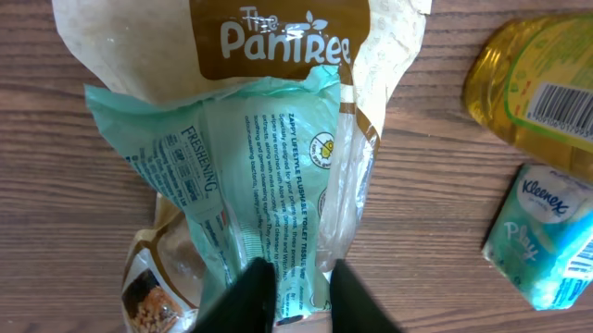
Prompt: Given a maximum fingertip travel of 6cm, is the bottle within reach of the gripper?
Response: no

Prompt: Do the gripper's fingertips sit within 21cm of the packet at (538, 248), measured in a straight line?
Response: yes

